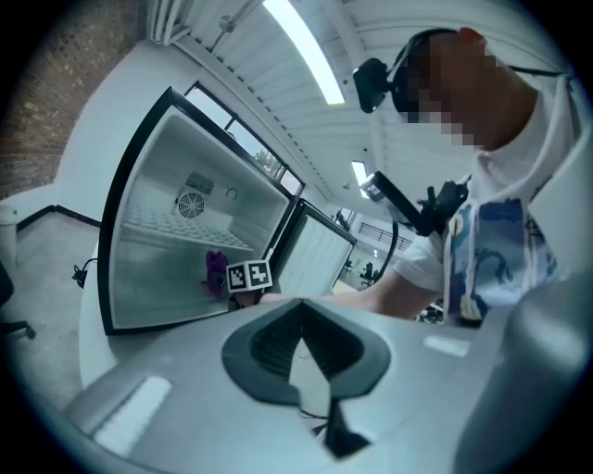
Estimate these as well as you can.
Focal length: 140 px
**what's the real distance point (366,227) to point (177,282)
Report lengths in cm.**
452.1

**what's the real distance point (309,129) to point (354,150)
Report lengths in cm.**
83.5

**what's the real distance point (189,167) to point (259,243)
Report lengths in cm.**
30.4

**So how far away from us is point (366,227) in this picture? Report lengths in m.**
4.099

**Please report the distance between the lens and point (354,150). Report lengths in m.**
2.088

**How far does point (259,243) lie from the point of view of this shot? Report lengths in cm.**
42.2

